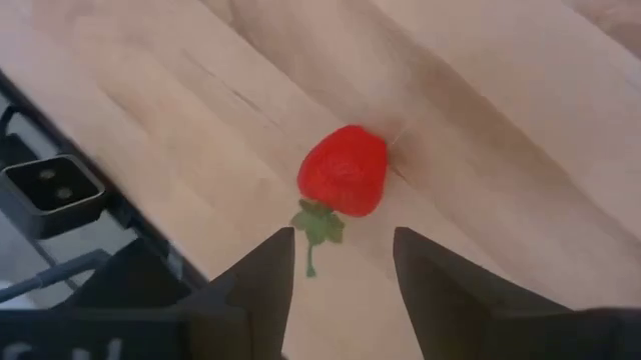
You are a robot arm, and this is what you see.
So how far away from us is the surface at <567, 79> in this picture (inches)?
~5.0 in.
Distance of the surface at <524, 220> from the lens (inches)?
~5.8 in.
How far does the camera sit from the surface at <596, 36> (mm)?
~120 mm.
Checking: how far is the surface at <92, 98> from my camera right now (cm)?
~22.7 cm.
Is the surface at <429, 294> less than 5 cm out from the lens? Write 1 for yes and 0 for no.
0
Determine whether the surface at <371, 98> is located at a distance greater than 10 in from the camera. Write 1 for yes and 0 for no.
0
